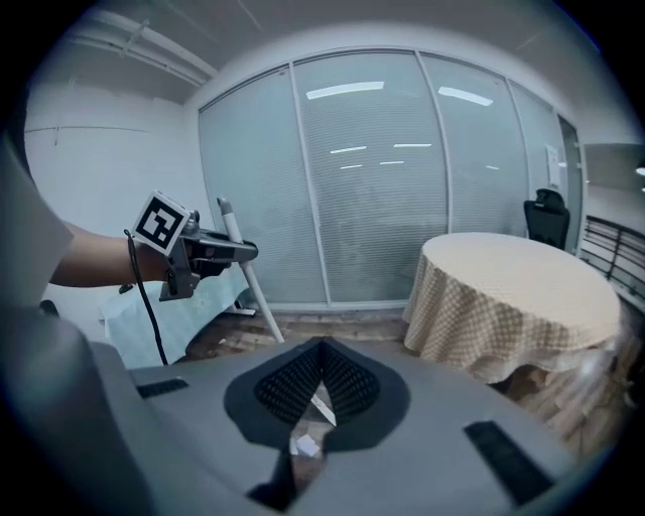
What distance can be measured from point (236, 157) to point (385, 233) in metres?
1.46

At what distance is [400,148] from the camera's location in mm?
900

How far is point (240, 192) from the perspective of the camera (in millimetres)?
1213

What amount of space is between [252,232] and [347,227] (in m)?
0.87

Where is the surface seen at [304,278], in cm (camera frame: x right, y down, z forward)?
(-18.9, 17.0, 142.8)

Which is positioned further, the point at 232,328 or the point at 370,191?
the point at 232,328

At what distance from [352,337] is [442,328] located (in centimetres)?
82.7

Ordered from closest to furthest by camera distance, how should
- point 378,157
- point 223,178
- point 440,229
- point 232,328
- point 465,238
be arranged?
point 465,238, point 378,157, point 440,229, point 223,178, point 232,328

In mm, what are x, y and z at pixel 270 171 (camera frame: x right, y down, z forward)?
(-447, -735, 1112)

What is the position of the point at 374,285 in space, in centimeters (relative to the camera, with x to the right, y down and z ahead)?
(45.2, 22.7, 133.7)

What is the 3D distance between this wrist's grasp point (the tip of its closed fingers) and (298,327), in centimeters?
135.4

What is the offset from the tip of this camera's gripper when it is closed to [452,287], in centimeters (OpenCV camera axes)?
(41.0, 3.2, 28.9)

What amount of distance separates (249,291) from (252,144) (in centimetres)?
148.5

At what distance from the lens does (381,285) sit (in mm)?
1327

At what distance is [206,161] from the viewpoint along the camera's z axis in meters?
1.14

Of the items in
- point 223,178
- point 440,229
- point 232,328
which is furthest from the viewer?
point 232,328

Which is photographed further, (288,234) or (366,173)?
(288,234)

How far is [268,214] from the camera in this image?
124.9 cm

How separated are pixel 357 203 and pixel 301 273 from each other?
791 mm

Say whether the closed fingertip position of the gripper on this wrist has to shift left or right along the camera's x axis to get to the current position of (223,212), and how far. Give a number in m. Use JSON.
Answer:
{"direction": "left", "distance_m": 0.164}

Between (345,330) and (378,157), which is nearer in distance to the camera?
(378,157)

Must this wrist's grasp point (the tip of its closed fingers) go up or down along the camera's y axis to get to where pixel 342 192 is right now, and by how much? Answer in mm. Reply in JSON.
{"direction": "up", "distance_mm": 571}

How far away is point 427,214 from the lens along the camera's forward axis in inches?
40.84

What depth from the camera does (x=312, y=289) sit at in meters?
1.46

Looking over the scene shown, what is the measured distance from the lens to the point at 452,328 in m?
0.40

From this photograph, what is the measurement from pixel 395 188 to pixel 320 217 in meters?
0.62

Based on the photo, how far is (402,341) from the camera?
1.00 m
